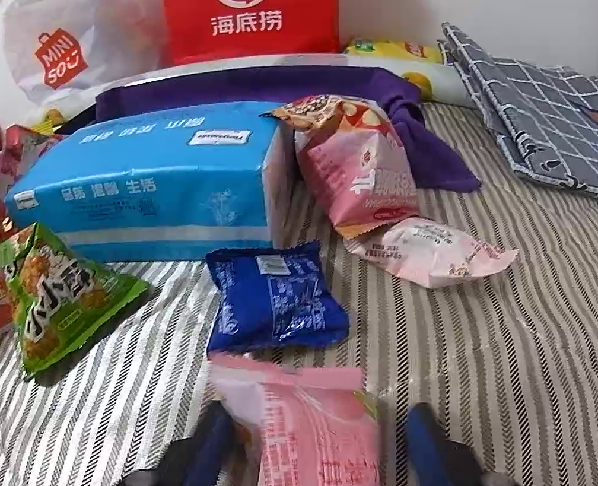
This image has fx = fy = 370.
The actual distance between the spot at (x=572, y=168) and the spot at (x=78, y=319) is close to 13.2 inches.
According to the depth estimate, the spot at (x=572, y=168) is 8.9 inches from the camera.
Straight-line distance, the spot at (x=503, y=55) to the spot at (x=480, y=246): 19.6 inches.
